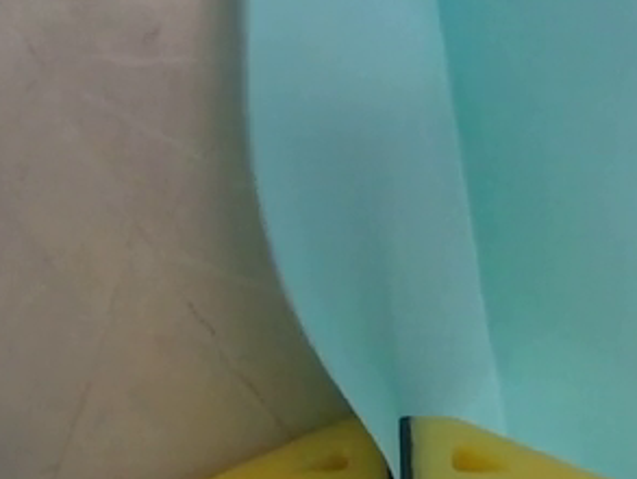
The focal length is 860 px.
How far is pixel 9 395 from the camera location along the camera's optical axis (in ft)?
0.22

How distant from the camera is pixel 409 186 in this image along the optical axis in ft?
0.27

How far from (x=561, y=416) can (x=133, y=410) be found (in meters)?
0.05

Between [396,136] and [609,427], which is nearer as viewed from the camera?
[396,136]

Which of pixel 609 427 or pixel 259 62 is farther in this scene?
pixel 609 427

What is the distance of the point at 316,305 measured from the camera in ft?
0.27

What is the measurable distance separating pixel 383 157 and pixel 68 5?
0.107ft

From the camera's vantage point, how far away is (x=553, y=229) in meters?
0.09

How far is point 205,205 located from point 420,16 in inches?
1.07

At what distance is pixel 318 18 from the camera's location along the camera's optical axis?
0.07 meters

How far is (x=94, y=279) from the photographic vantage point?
0.225 feet

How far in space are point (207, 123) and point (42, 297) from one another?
1.8 cm

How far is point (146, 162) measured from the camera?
68 millimetres

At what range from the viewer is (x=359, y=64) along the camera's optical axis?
0.08 metres

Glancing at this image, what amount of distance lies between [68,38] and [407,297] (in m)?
0.04

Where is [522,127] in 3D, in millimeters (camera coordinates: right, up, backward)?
(22, 12, -88)

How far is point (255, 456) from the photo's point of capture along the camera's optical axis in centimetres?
8.6

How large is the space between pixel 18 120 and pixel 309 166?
0.03 m

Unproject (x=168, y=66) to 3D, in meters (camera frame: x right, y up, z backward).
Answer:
(-0.012, 0.013, -0.067)

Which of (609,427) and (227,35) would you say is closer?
(227,35)

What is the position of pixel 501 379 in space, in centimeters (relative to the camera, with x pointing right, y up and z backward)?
(2.1, -1.6, -10.0)
